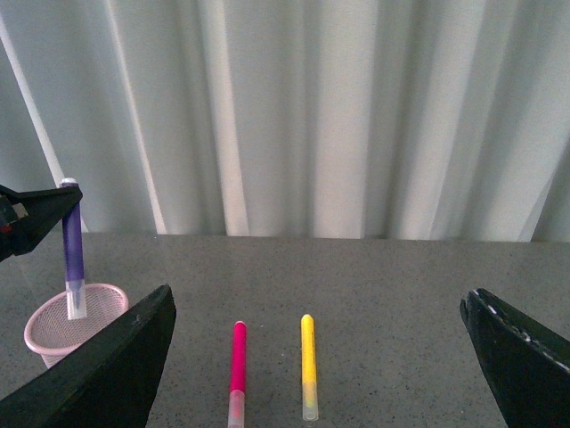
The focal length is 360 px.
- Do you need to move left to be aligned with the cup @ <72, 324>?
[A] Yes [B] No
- [A]
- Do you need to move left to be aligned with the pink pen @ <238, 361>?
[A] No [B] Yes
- [B]
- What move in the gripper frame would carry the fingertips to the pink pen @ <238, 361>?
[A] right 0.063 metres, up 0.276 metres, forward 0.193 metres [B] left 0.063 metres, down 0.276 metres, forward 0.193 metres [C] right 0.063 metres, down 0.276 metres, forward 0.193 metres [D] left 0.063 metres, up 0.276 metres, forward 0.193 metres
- [B]
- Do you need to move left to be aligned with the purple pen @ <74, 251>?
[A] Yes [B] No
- [A]
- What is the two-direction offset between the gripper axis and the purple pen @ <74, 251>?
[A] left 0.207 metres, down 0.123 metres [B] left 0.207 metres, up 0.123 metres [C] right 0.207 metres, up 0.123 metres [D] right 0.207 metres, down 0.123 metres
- [A]
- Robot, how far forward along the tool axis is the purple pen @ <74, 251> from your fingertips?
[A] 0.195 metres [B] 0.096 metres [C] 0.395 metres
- [A]
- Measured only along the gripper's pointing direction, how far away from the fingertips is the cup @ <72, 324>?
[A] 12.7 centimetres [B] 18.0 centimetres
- [B]
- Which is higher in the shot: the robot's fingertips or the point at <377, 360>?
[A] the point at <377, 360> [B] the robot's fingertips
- [B]
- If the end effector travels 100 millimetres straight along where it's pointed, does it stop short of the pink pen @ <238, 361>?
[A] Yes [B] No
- [A]
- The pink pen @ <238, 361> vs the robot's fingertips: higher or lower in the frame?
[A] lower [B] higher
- [A]
